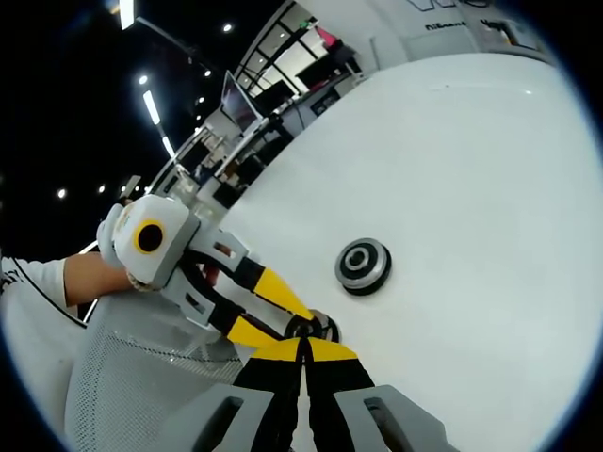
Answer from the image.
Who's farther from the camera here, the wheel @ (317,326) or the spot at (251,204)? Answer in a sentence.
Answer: Of the wheel @ (317,326) and the spot at (251,204), the one with the larger depth is the spot at (251,204).
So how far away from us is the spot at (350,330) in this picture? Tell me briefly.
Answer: The depth at the spot at (350,330) is 13.3 centimeters.
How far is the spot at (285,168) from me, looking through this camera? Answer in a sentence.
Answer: In this image, the depth of the spot at (285,168) is roughly 45.5 centimeters.
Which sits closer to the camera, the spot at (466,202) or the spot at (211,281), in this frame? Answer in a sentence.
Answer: Between the spot at (466,202) and the spot at (211,281), the one that comes first in depth is the spot at (466,202).
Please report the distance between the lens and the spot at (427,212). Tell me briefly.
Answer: The depth of the spot at (427,212) is 14.8 centimeters.
